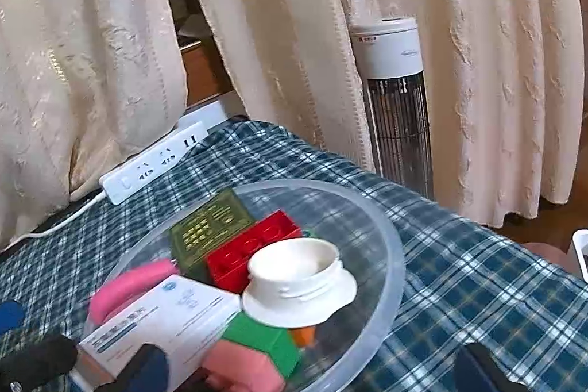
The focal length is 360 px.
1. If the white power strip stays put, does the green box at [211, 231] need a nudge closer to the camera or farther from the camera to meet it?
farther
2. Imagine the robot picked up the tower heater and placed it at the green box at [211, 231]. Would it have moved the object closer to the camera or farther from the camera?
closer
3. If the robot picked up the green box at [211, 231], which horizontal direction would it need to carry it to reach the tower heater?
right
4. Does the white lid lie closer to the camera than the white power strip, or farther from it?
closer
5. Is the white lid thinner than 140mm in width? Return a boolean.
true
